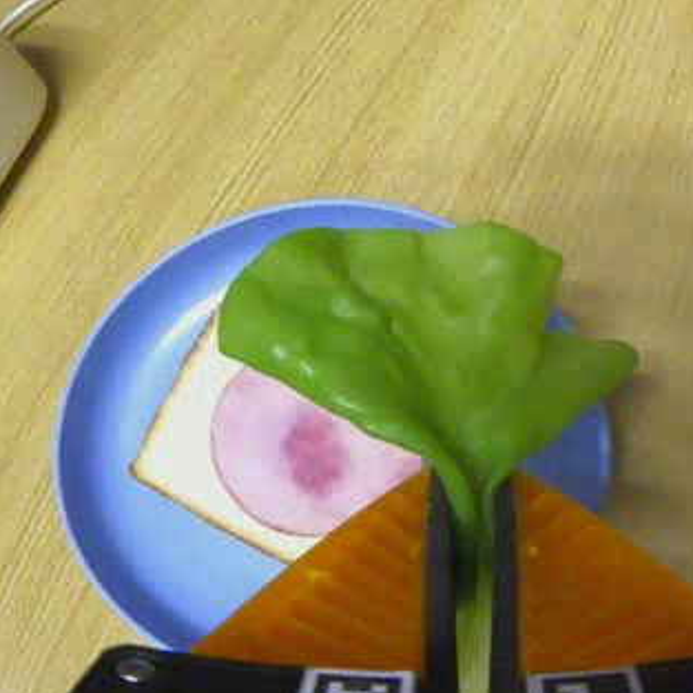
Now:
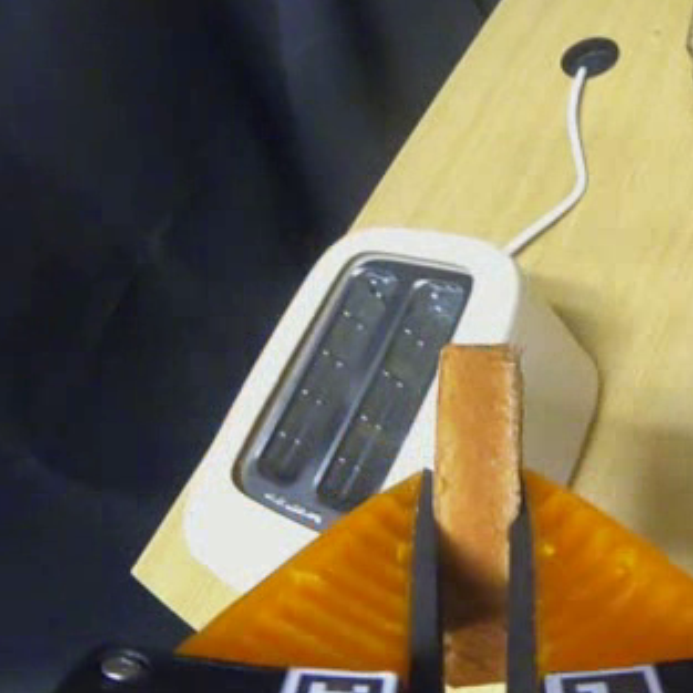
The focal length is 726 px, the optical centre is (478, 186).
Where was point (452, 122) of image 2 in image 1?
out of view
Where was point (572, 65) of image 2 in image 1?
out of view
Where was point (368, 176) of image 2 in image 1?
hidden
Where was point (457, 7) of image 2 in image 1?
out of view
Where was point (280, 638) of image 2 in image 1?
on the gripper
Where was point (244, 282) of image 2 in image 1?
out of view
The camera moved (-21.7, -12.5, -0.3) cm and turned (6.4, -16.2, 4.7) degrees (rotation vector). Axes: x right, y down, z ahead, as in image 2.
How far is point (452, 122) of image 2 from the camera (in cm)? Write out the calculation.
In image 1: out of view, so can't triangulate
Depth by eye ≈ 68.7 cm
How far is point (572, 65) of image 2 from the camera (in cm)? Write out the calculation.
In image 1: out of view, so can't triangulate
Depth by eye ≈ 66.2 cm
